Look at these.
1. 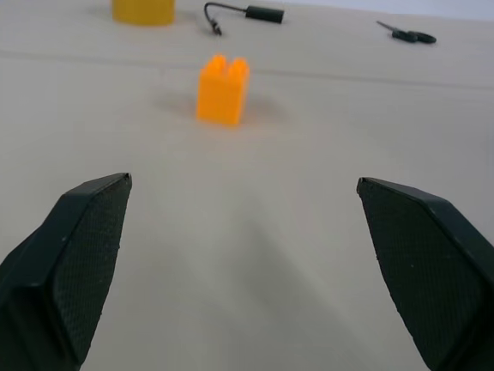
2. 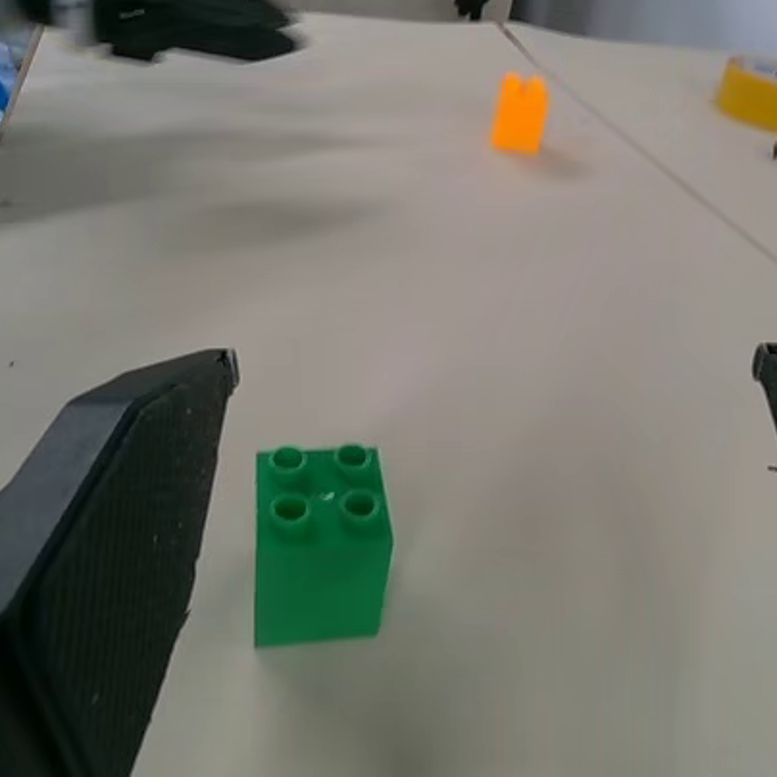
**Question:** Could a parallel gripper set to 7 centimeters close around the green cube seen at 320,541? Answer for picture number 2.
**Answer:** Yes

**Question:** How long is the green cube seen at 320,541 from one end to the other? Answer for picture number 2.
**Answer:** ~4.7 centimeters

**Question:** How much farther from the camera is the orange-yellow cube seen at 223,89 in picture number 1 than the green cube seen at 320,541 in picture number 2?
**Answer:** 6.1 centimeters

